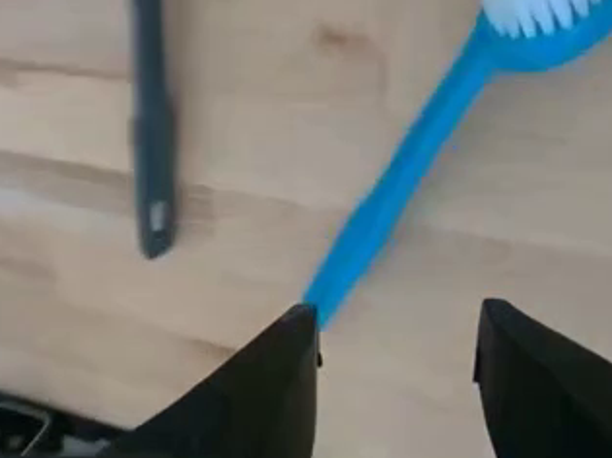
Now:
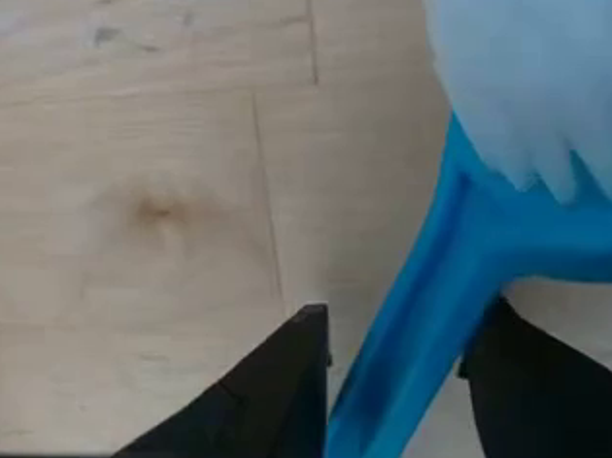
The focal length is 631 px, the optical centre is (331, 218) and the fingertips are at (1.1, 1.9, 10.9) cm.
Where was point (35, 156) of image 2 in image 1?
[275, 2]
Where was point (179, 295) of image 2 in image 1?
[333, 81]
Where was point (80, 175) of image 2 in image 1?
[296, 14]
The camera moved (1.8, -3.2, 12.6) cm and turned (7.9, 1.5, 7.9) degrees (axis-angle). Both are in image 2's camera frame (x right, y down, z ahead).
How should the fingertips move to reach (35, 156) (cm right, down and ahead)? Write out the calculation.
Match in image 1: (275, 2)
Lens distortion: small
Corrected for the turn = (275, 2) rotated by (-7.9, -1.5, -7.9) degrees = (238, 105)
Shift in x = 238 - 35 = 203 px
Pixels from centre = 238 - 331 = -93 px
Depth = (focal length × move right - pixels from centre × move ahead) / shift = (631 × 1.8 - (-93) × 12.6) / 203 = (1135.8 - (-1171.8)) / 203 = 2307.6 / 203 = 11.4 cm
Right of the camera = (x - centre x) × depth / focal length = (35 - 331) × 11.4 / 631 = -5.3 cm
Down from the camera = (y - centre y) × depth / focal length = (156 - 218) × 11.4 / 631 = -1.1 cm
From the fingertips = (right, down, depth) - fingertips = (-5.3, -1.1, 11.4) - (1.1, 1.9, 10.9) = (-6.4, -3.0, 0.5) cm
Between the fingers? no
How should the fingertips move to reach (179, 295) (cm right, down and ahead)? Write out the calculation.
Match in image 1: (333, 81)
Lens distortion: small
Corrected for the turn = (333, 81) rotated by (-7.9, -1.5, -7.9) degrees = (304, 172)
Shift in x = 304 - 179 = 125 px
Pixels from centre = 304 - 331 = -27 px
Depth = (focal length × move right - pixels from centre × move ahead) / shift = (631 × 1.8 - (-27) × 12.6) / 125 = (1135.8 - (-340.2)) / 125 = 1476 / 125 = 11.8 cm
Right of the camera = (x - centre x) × depth / focal length = (179 - 331) × 11.8 / 631 = -2.8 cm
Down from the camera = (y - centre y) × depth / focal length = (295 - 218) × 11.8 / 631 = 1.4 cm
From the fingertips = (right, down, depth) - fingertips = (-2.8, 1.4, 11.8) - (1.1, 1.9, 10.9) = (-3.9, -0.5, 0.9) cm
Between the fingers? maybe
